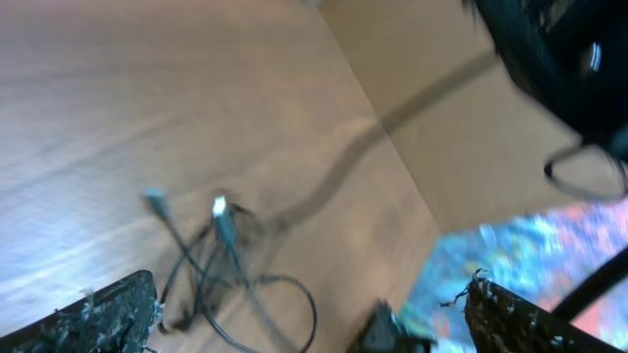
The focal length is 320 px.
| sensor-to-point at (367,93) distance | 0.95 m |
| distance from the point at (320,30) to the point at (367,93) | 0.22 m |
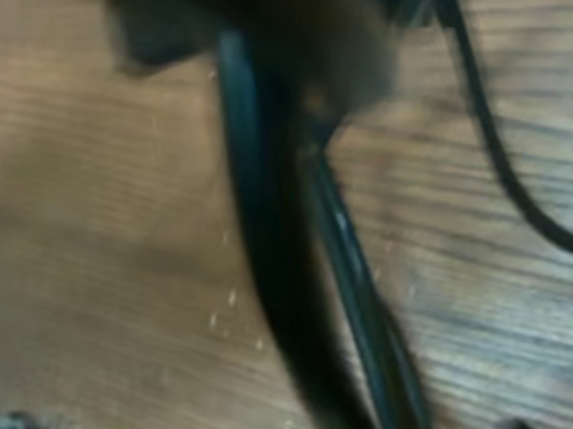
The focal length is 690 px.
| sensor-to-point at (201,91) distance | 0.27 m |
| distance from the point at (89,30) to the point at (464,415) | 0.22 m |
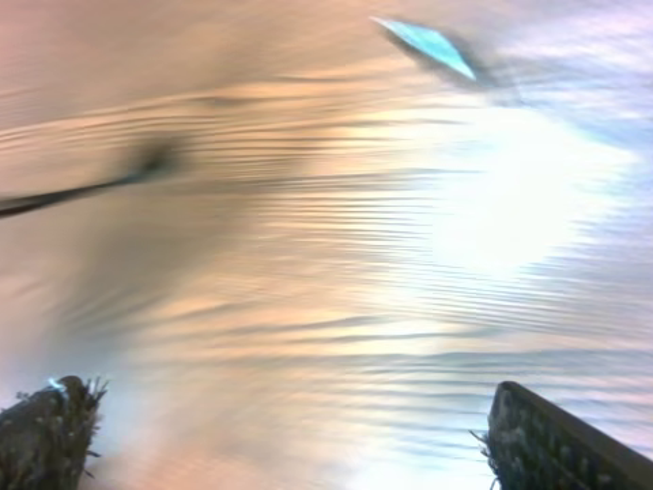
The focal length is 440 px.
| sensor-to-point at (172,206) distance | 0.37 m |
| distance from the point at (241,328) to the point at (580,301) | 0.22 m |
